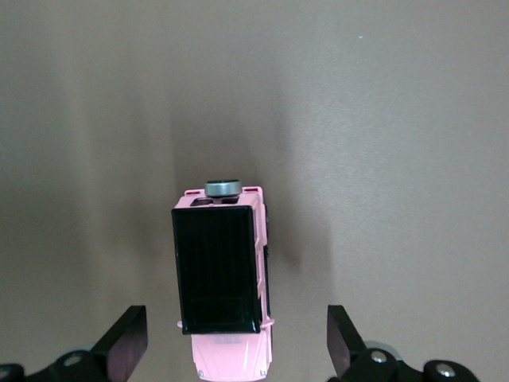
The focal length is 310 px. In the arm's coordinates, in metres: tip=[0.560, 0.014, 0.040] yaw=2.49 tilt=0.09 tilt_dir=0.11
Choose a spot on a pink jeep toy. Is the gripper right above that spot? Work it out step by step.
Pink jeep toy: at (219, 220)
Where the gripper would land: (237, 311)
Gap right in the picture ≈ -0.008 m
Gap up in the picture ≈ 0.049 m
Picture right, in the arm's axes = (cos(yaw), sin(yaw)) = (cos(2.49), sin(2.49)) = (-0.795, 0.606)
Picture up, in the arm's axes = (-sin(yaw), cos(yaw)) = (-0.606, -0.795)
Move = gap right * picture right + gap up * picture up = -0.008 * (-0.795, 0.606) + 0.049 * (-0.606, -0.795) = (-0.023, -0.044) m
New position = tip + move = (0.560, 0.014) + (-0.023, -0.044) = (0.537, -0.030) m
Length of the move = sqrt((-0.023)^2 + (-0.044)^2) = 0.050 m
Lined up (within 0.02 m)? 0.050 >= 0.02, so no
